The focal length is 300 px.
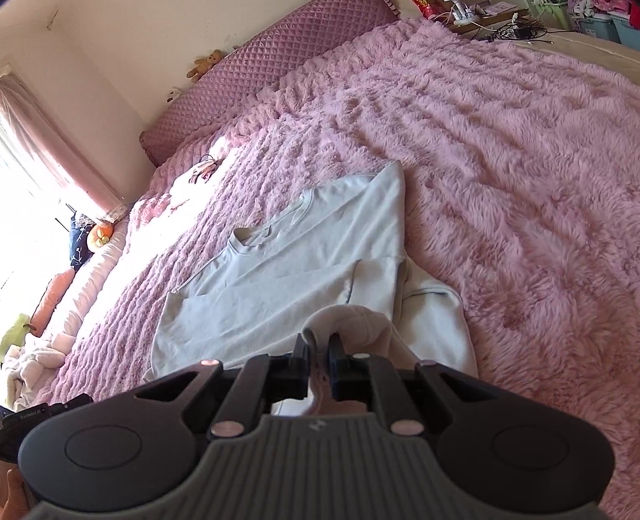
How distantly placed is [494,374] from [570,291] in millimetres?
86

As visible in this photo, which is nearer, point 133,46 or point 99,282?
point 99,282

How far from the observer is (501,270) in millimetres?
227

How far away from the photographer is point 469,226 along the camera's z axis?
11.18 inches

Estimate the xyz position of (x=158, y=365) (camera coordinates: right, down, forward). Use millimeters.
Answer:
(-263, 169, 428)

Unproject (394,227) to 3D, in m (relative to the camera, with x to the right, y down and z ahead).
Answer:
(0.083, -0.036, 0.336)

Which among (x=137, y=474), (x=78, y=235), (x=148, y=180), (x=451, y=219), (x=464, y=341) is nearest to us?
(x=137, y=474)

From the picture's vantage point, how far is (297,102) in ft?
4.55

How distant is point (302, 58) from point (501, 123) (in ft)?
5.45

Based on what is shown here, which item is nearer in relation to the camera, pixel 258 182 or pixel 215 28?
pixel 258 182

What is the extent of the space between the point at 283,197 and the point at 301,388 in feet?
1.78

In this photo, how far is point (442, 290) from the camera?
25.1cm

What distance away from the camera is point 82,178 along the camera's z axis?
1369mm

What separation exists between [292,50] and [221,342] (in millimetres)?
1853

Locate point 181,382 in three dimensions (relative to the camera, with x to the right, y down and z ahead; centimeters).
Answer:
(-3.9, 3.4, 7.5)

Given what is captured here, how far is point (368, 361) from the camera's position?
0.09m

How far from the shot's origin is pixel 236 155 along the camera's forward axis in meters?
1.36

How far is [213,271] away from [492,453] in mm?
576

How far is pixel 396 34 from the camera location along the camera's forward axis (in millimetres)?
1133

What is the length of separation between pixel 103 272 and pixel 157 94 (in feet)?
5.13

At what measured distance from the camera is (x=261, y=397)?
0.07m

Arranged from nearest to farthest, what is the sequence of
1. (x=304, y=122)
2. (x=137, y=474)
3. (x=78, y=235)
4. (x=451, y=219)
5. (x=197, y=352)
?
(x=137, y=474), (x=451, y=219), (x=197, y=352), (x=304, y=122), (x=78, y=235)

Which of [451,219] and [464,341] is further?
[451,219]
